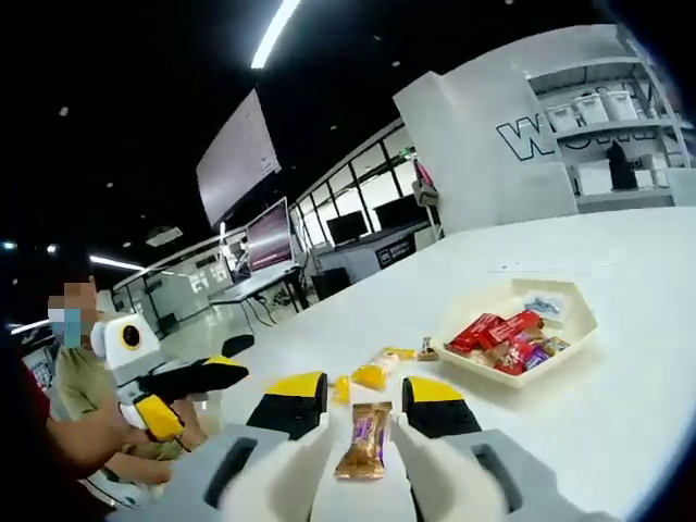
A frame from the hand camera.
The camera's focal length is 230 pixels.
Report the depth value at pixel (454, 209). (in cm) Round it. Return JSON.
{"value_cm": 253}
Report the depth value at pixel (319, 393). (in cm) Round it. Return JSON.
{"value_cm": 8}
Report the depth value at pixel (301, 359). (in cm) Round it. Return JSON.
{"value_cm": 38}
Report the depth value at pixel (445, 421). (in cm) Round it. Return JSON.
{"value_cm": 6}
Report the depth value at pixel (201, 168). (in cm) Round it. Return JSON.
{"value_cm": 82}
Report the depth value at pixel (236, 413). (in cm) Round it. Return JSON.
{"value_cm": 25}
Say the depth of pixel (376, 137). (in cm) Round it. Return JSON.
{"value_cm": 359}
